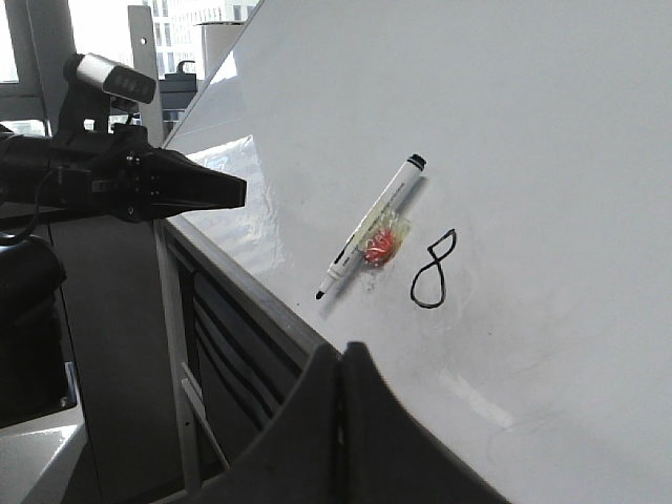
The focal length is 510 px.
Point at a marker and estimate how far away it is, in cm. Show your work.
Position in the image: (397, 189)
Opposite edges: (318, 298), (420, 157)
Span in pixels = √((420 - 318)² + (298 - 157)²) = 174 px
Physical span ≈ 14.5 cm
Distance from the camera = focal length · physical span / span in pixels = 510 · 14.5 / 174 = 42.5 cm
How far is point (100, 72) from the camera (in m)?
0.38
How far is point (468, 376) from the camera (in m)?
0.31
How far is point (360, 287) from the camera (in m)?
0.41
